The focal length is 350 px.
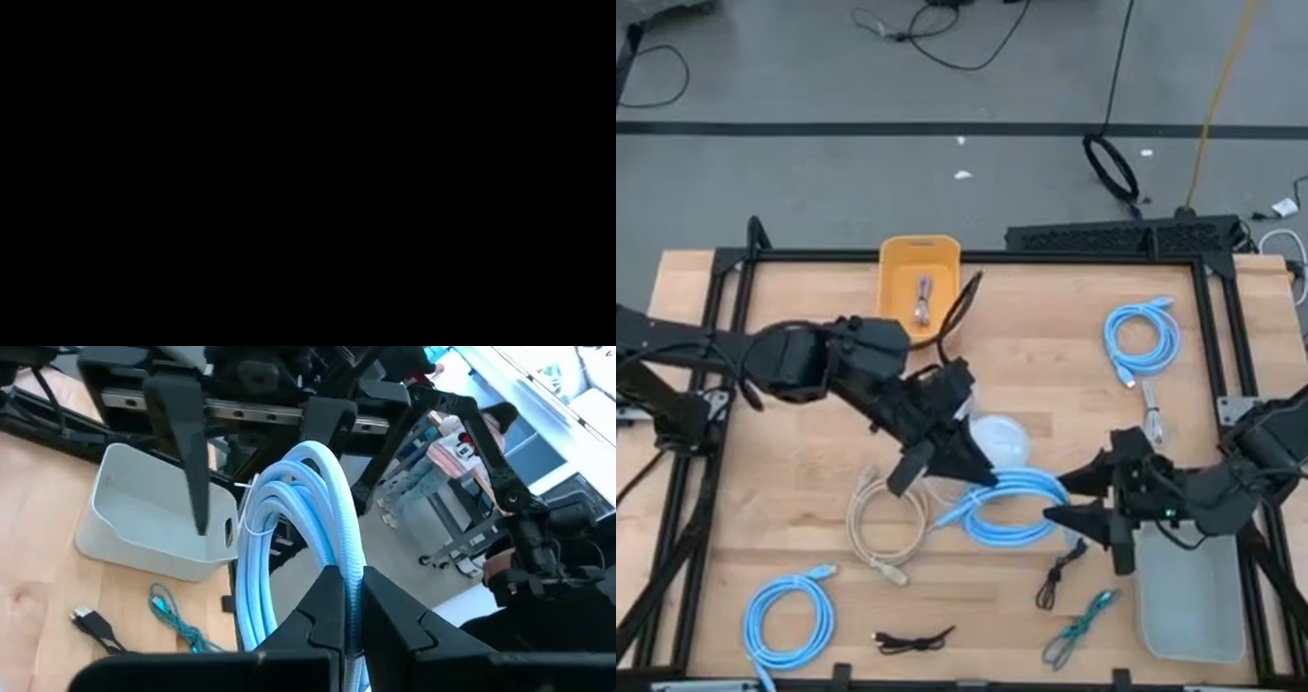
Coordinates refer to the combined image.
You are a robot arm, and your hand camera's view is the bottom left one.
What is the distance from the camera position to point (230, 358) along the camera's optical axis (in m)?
0.193

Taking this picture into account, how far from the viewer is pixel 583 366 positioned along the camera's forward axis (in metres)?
4.090

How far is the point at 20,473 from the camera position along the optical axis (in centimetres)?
43.0

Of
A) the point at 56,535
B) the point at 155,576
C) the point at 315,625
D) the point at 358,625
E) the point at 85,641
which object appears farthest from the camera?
the point at 155,576

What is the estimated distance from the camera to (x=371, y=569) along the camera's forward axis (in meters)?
0.101

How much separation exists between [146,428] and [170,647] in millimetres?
309

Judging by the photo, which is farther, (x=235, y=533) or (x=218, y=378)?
(x=235, y=533)

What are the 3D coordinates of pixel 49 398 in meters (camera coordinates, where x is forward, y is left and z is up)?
(0.488, 0.364, 0.170)

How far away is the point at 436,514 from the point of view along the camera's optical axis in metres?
4.434

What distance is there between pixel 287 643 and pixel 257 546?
109mm

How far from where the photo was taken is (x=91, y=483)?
19.39 inches

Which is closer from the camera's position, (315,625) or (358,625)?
(315,625)

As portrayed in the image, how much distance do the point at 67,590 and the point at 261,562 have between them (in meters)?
0.334

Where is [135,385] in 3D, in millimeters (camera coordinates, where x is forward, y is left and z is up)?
(194, 97, 75)

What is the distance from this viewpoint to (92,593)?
405 millimetres

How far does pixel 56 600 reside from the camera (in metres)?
0.374

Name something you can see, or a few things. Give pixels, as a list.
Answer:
- coil [293, 514]

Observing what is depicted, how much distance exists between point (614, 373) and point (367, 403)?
524.0cm
